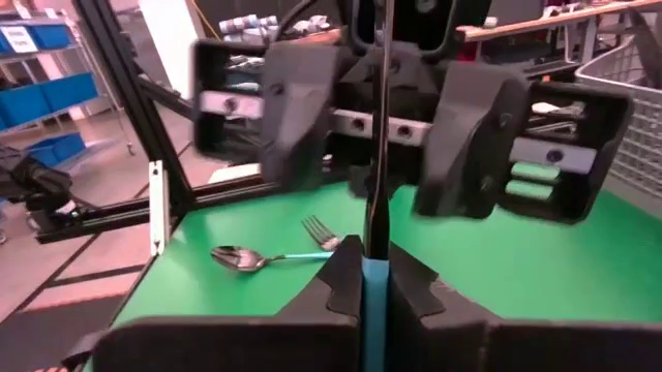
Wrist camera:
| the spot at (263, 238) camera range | 464 mm |
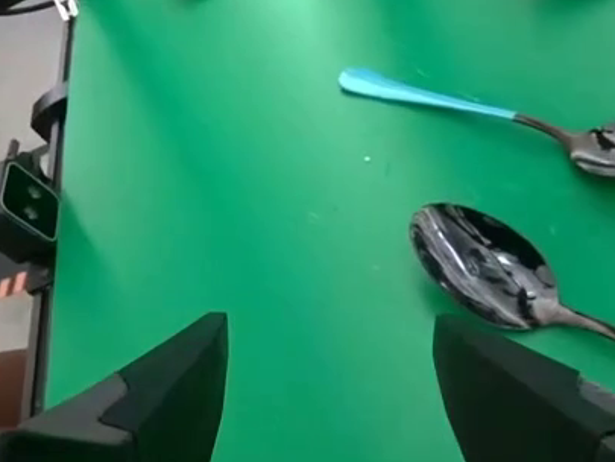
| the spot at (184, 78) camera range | 368 mm |
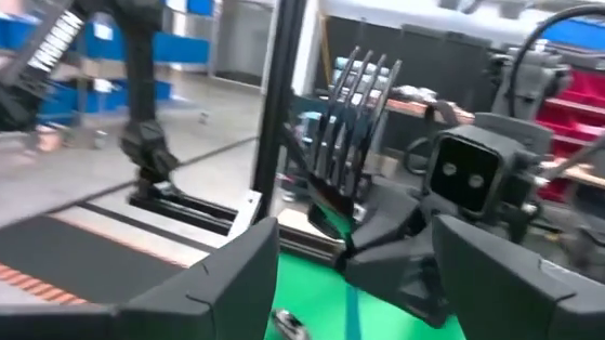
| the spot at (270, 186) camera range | 612 mm |
